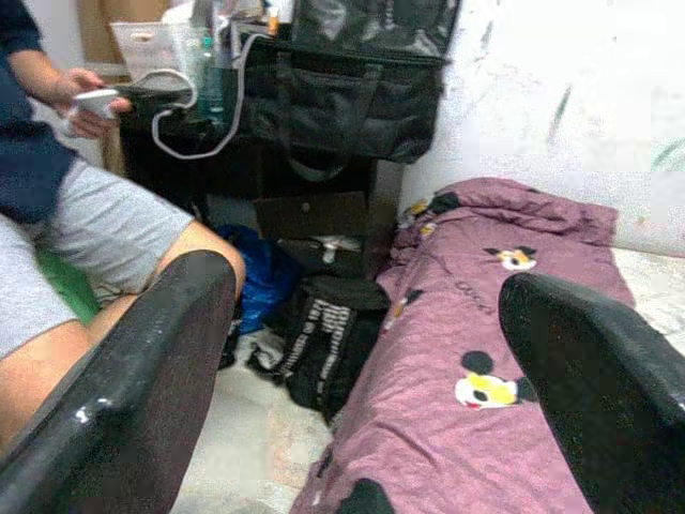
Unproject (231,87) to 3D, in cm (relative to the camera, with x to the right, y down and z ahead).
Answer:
(-30.6, -44.6, 114.7)

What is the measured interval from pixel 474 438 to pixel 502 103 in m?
0.94

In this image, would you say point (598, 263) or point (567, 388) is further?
point (598, 263)

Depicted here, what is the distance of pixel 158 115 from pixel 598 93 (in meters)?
1.10

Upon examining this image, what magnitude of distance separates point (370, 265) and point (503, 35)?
0.69m

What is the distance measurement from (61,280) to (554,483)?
0.84 metres

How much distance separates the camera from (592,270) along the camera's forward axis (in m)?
1.00

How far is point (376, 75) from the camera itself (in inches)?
33.93

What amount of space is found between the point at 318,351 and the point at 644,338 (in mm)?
1061

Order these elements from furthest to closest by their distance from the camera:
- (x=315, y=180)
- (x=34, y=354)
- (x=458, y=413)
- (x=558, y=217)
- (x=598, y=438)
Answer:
(x=558, y=217), (x=315, y=180), (x=458, y=413), (x=34, y=354), (x=598, y=438)

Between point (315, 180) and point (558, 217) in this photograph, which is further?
point (558, 217)

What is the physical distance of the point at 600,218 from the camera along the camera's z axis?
1118 mm

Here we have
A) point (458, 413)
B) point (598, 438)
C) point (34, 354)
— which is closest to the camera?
point (598, 438)

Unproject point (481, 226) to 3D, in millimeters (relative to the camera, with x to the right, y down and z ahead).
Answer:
(362, -79, 1175)

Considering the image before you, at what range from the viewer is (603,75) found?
1.10 metres

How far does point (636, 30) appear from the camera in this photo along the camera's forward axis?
1.05m

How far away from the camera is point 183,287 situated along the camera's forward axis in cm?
7.9

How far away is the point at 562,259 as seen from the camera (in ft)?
3.40

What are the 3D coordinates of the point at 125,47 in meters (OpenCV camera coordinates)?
(-0.598, -0.561, 1.164)

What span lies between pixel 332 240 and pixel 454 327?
0.41 metres

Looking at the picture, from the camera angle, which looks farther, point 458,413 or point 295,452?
point 295,452

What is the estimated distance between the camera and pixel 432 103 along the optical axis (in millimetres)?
924

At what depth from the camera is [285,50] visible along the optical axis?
89.3 centimetres
